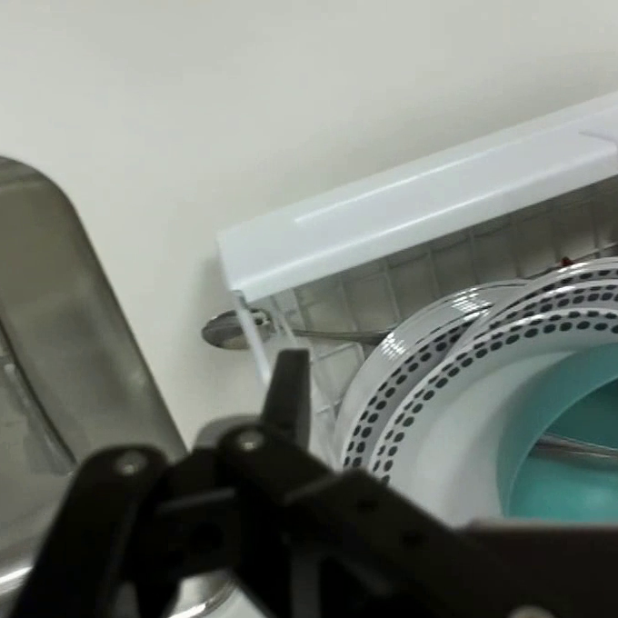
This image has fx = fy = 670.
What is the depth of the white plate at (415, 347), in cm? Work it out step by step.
Physical size ≈ 15.5 cm
Opposite edges: (334, 445), (477, 285)
Size in the image = √((477 − 334)² + (445 − 285)²) = 215 px
Depth = focal length × physical size / size in the image = 670 × 15.5 / 215 = 48.3 cm
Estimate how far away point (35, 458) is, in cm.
62.4
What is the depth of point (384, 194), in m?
0.386
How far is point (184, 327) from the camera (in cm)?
45.3
